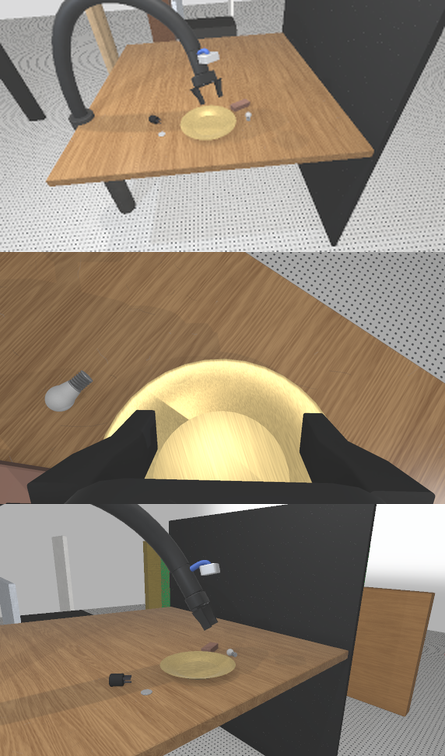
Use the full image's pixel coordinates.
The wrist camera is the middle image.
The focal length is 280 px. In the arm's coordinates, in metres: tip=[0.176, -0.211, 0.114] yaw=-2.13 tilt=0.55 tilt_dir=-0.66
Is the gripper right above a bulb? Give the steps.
Bulb: at (66, 392)
Spot straight below the gripper: (220, 438)
Offset right in the image ≈ -0.128 m
Offset up in the image ≈ 0.034 m
Image right, in the arm's axes = (cos(yaw), sin(yaw)) = (cos(-2.13), sin(-2.13)) = (-0.531, -0.848)
Image up, in the arm's axes = (-sin(yaw), cos(yaw)) = (0.848, -0.531)
Move = offset right × image right + offset up × image up = -0.128 × (-0.531, -0.848) + 0.034 × (0.848, -0.531) = (0.097, 0.090) m
Target = tip + move = (0.176, -0.211) + (0.097, 0.090) = (0.273, -0.121) m
Length of the move = √(0.097² + 0.090²) = 0.132 m
Lined up (within 0.02 m)? 0.132 ≥ 0.02, so no
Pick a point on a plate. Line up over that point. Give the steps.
Plate: at (224, 423)
Spot straight below the gripper: (220, 438)
Offset right in the image ≈ 0.004 m
Offset up in the image ≈ 0.013 m
Image right, in the arm's axes = (cos(yaw), sin(yaw)) = (cos(-2.13), sin(-2.13)) = (-0.531, -0.848)
Image up, in the arm's axes = (-sin(yaw), cos(yaw)) = (0.848, -0.531)
Move = offset right × image right + offset up × image up = 0.004 × (-0.531, -0.848) + 0.013 × (0.848, -0.531) = (0.009, -0.010) m
Target = tip + move = (0.176, -0.211) + (0.009, -0.010) = (0.185, -0.221) m
Length of the move = √(0.009² + (-0.010)²) = 0.013 m
Already lined up (within 0.02 m)? 0.013 < 0.02, so yes
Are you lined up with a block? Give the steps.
Block: at (16, 480)
Spot straight below the gripper: (220, 438)
Offset right in the image ≈ -0.155 m
Offset up in the image ≈ -0.035 m
Image right, in the arm's axes = (cos(yaw), sin(yaw)) = (cos(-2.13), sin(-2.13)) = (-0.531, -0.848)
Image up, in the arm's axes = (-sin(yaw), cos(yaw)) = (0.848, -0.531)
Move = offset right × image right + offset up × image up = -0.155 × (-0.531, -0.848) + (-0.035) × (0.848, -0.531) = (0.053, 0.150) m
Target = tip + move = (0.176, -0.211) + (0.053, 0.150) = (0.229, -0.061) m
Length of the move = √(0.053² + 0.150²) = 0.159 m
Lined up (within 0.02 m)? 0.159 ≥ 0.02, so no
